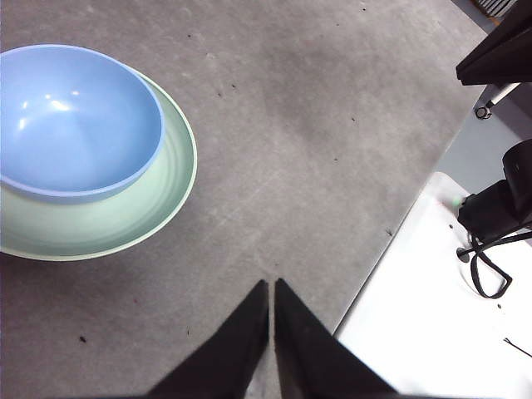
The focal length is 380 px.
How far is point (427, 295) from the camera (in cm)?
41.3
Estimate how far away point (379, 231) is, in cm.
43.0
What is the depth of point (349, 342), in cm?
35.2
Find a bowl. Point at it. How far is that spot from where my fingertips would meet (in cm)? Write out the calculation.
Where the fingertips would meet: at (275, 290), depth ≈ 12.3 cm
Bowl: at (73, 120), depth ≈ 30.7 cm
Ahead = object depth − fingertip depth = 30.7 − 12.3 = 18.4 cm
Right of the fingertips ≈ -16.1 cm
Down from the fingertips ≈ -9.4 cm
Distance = √(ahead² + right² + down²) = √(18.4² + (-16.1)² + (-9.4)²) = 26.2 cm
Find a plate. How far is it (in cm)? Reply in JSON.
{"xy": [125, 219], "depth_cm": 29.0}
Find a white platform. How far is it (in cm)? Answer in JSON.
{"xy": [432, 316], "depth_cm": 40.4}
